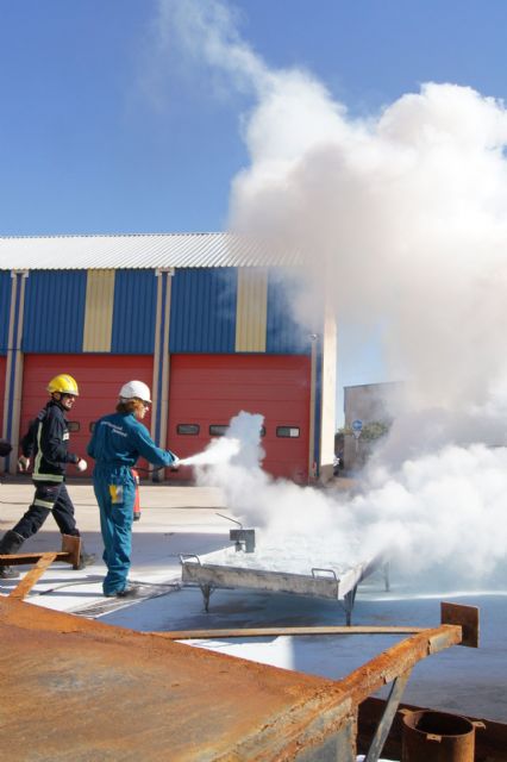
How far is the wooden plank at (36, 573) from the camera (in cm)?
290.6
